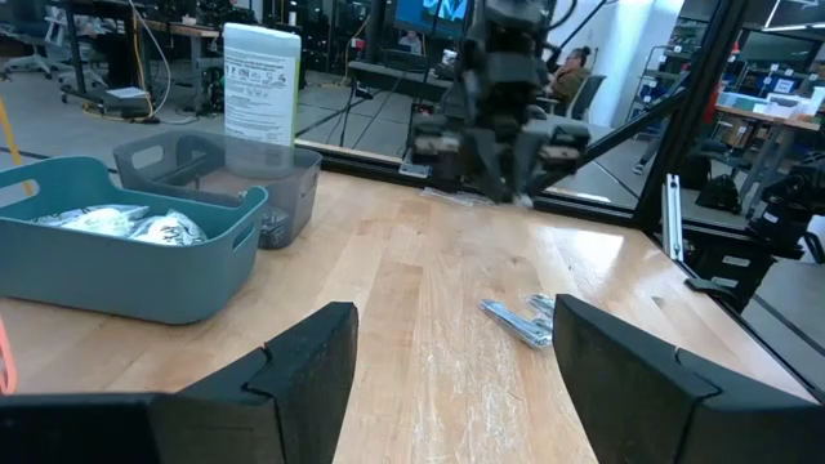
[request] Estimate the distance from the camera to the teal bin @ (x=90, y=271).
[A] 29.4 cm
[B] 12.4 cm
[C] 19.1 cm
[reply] A
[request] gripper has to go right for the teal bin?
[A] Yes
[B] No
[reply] B
